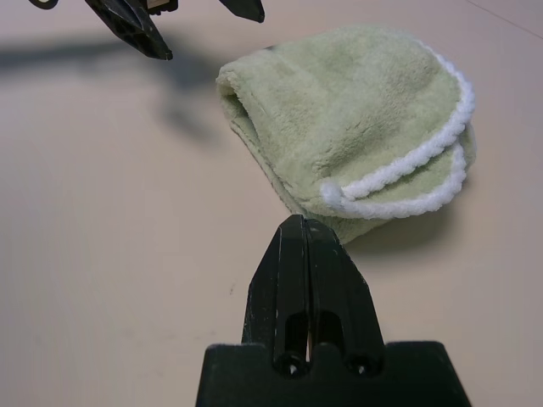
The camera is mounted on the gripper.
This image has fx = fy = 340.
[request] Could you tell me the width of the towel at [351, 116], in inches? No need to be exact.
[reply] 5 inches
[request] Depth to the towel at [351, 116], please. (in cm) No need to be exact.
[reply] 19 centimetres
